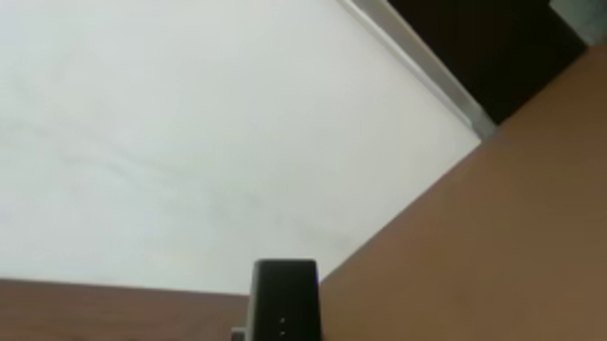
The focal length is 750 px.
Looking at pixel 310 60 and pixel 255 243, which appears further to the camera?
pixel 255 243

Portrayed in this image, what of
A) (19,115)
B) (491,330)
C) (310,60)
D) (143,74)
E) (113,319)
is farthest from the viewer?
(491,330)

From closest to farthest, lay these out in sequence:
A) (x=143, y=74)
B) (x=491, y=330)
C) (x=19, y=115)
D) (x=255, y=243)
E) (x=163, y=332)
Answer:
(x=19, y=115) → (x=143, y=74) → (x=163, y=332) → (x=255, y=243) → (x=491, y=330)

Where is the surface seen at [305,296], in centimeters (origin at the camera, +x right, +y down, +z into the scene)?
(0.0, 1.9, 10.9)

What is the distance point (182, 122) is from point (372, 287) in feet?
1.803

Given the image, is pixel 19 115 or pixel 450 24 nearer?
pixel 19 115

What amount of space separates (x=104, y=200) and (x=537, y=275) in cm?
59.4

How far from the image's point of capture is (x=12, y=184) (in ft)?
1.771

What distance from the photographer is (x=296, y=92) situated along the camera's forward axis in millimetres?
679

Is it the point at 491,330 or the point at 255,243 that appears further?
the point at 491,330

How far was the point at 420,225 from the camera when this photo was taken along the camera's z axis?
1064 mm

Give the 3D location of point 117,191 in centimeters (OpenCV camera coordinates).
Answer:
(-15.7, 1.8, 62.9)

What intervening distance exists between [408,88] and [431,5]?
0.364ft

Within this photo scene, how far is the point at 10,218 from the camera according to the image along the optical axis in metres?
0.568

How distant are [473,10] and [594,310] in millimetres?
401

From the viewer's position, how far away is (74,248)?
2.150ft

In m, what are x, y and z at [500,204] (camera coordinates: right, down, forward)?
(0.267, 0.048, 1.012)

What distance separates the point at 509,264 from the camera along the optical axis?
989 millimetres

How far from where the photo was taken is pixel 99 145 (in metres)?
0.565

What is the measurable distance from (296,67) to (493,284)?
1.630 feet

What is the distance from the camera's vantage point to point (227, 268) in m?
0.890

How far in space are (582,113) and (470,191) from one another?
0.177 m

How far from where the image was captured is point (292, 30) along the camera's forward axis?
23.73 inches
